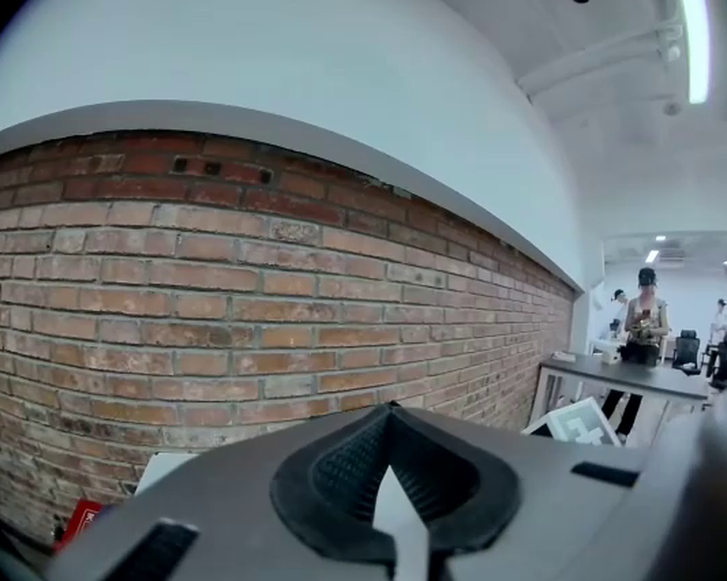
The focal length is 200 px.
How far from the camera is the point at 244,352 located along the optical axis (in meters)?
0.41

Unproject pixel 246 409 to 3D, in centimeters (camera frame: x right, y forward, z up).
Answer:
(-27.1, 39.6, -26.3)

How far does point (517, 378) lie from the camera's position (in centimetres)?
98.0

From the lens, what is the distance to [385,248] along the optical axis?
564mm

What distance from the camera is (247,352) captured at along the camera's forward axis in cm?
40.8

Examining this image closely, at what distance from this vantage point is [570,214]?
1.25 metres

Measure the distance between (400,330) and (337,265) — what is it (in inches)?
10.19

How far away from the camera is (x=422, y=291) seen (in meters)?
0.62

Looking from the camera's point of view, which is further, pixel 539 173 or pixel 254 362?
pixel 539 173

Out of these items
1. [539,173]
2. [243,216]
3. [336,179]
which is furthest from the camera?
[539,173]

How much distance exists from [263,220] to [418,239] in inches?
16.93

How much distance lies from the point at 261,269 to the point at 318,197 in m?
0.22

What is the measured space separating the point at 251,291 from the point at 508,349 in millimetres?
1149

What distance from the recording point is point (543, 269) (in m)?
1.16

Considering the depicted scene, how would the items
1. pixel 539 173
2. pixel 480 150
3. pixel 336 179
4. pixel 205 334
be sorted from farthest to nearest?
pixel 539 173 → pixel 480 150 → pixel 336 179 → pixel 205 334

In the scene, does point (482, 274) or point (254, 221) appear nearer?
point (254, 221)

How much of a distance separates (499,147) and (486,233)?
36.9 centimetres

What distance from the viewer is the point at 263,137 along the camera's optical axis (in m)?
0.36

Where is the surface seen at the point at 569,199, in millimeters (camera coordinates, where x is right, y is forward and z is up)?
(1855, 1281, 891)

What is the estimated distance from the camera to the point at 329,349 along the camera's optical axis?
1.603 ft

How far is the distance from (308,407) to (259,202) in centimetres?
48.9

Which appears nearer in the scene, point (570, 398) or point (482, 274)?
point (482, 274)

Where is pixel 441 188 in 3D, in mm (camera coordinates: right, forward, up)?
(201, 498, 275)
